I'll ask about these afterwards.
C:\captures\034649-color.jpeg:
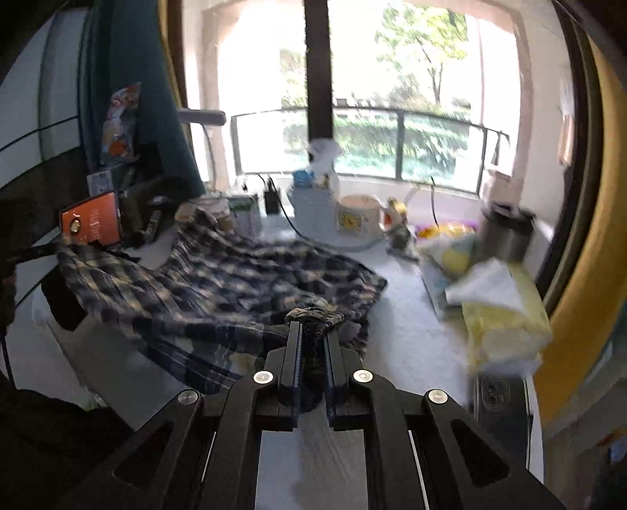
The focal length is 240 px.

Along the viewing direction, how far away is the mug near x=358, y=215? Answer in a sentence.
The z-distance from the camera to the mug near x=358, y=215 is 0.502 m.
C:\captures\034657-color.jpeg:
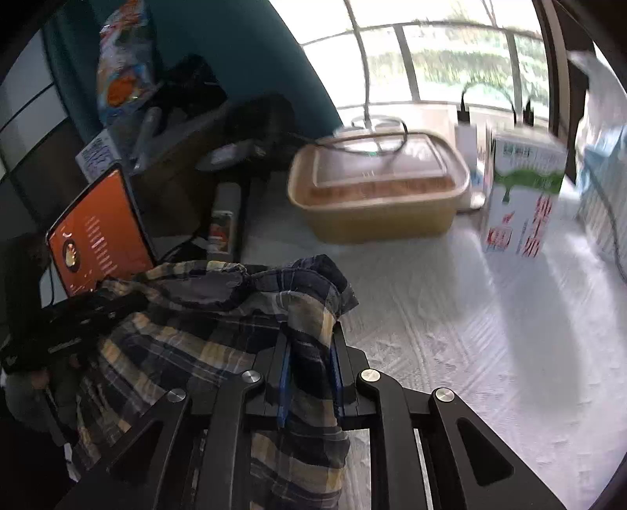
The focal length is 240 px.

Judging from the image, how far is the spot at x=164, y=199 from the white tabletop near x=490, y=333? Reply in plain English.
Straight-line distance, the spot at x=164, y=199 to the white tabletop near x=490, y=333: 0.356 m.
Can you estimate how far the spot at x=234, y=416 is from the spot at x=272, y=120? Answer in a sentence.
The vector from the spot at x=272, y=120 to the spot at x=234, y=416 has a length of 0.260 m.
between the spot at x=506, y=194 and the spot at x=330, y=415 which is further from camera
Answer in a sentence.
Of the spot at x=506, y=194 and the spot at x=330, y=415, the one with the larger depth is the spot at x=506, y=194.
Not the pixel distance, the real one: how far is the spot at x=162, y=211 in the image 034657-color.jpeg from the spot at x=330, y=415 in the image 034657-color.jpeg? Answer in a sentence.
Measured in 3D, the distance from the spot at x=162, y=211 in the image 034657-color.jpeg to the spot at x=330, y=415 in the image 034657-color.jpeg is 0.297 m.
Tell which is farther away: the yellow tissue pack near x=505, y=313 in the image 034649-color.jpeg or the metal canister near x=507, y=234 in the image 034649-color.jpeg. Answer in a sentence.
Of the yellow tissue pack near x=505, y=313 in the image 034649-color.jpeg and the metal canister near x=507, y=234 in the image 034649-color.jpeg, the one sitting further away is the metal canister.
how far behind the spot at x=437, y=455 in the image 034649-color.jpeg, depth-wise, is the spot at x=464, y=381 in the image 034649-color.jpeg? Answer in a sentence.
With the spot at x=437, y=455 in the image 034649-color.jpeg set to zero depth, the spot at x=464, y=381 in the image 034649-color.jpeg sits at 0.182 m.
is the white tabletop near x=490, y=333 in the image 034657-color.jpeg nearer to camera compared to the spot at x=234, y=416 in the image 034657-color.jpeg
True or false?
False
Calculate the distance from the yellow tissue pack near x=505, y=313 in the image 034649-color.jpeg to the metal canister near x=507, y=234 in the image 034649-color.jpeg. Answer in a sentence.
The vector from the yellow tissue pack near x=505, y=313 in the image 034649-color.jpeg to the metal canister near x=507, y=234 in the image 034649-color.jpeg has a length of 0.113 m.
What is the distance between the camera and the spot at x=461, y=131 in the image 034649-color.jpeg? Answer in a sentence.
The camera sees the spot at x=461, y=131 in the image 034649-color.jpeg at a depth of 1.502 m.
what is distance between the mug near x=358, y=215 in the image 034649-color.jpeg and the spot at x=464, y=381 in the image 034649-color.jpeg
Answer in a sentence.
Between the mug near x=358, y=215 in the image 034649-color.jpeg and the spot at x=464, y=381 in the image 034649-color.jpeg, the distance is 0.382 m.
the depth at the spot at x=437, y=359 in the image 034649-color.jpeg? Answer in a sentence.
From where the picture was taken, the spot at x=437, y=359 in the image 034649-color.jpeg is about 0.261 m away.
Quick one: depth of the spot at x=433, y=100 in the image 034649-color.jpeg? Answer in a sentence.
The distance between the lens and the spot at x=433, y=100 in the image 034649-color.jpeg is 1.455 m.
